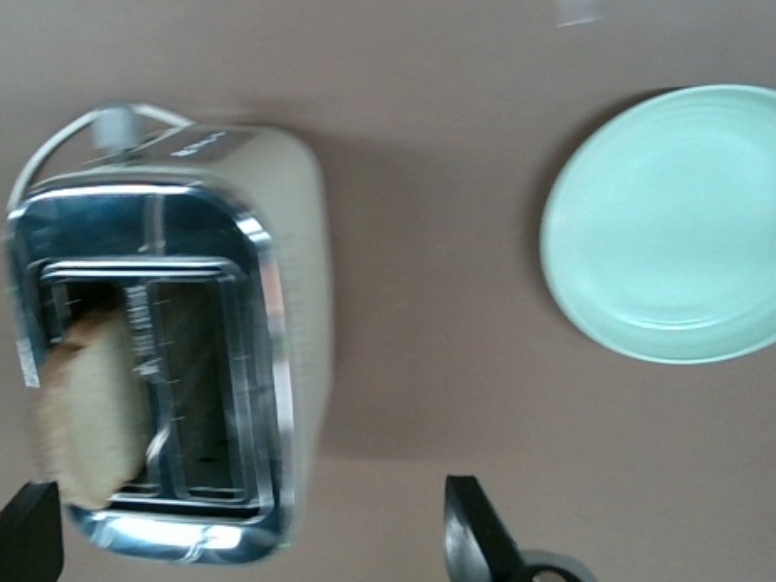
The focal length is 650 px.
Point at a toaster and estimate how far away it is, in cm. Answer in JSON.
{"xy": [189, 228], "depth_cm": 32.2}
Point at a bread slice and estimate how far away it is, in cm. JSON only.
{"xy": [89, 407], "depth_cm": 34.5}
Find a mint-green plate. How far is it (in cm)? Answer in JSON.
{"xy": [684, 223], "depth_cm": 45.2}
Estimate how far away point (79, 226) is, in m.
0.331
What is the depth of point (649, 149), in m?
0.439
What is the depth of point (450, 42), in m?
0.444
